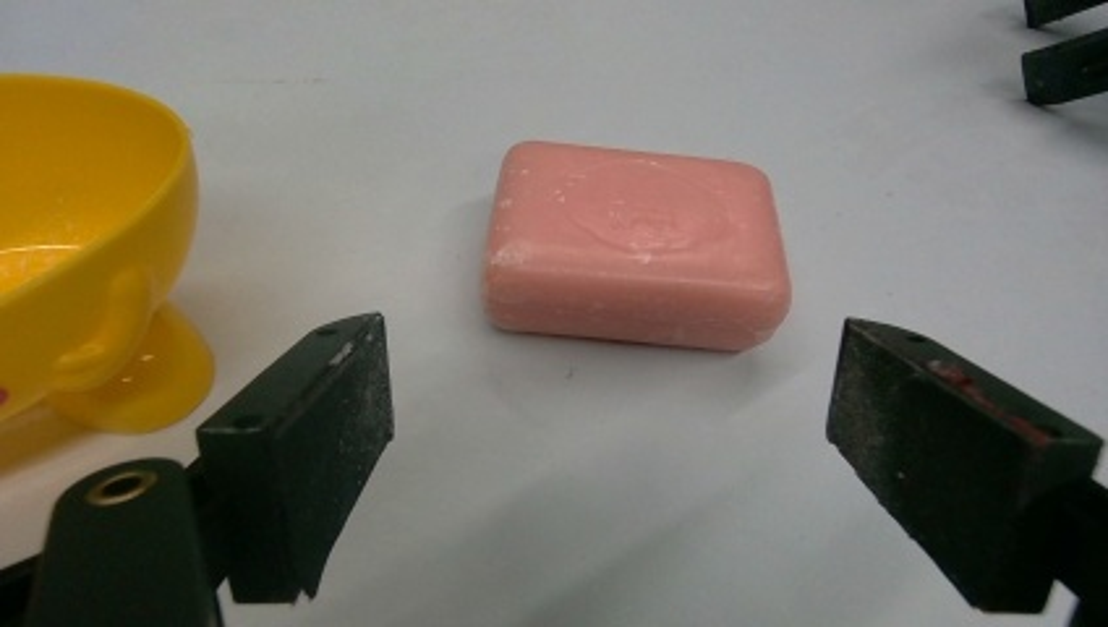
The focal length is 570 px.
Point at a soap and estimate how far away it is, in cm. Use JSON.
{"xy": [638, 244], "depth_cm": 13.8}
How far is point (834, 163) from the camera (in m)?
0.208
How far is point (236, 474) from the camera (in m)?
0.061
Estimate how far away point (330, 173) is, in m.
0.184
